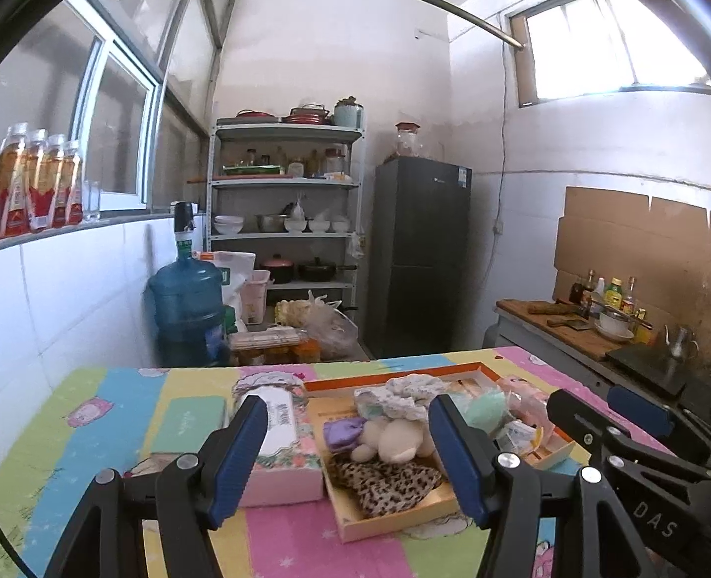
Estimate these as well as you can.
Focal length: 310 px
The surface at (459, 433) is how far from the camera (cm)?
8.8 centimetres, roughly.

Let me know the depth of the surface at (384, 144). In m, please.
Roughly 2.269 metres.

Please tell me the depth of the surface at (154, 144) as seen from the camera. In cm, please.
Approximately 92.6 centimetres.

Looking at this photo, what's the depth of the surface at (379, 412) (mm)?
Around 299 millimetres.

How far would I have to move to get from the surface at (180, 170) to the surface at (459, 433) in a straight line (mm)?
About 2085 millimetres.

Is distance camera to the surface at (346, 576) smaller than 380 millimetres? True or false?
true

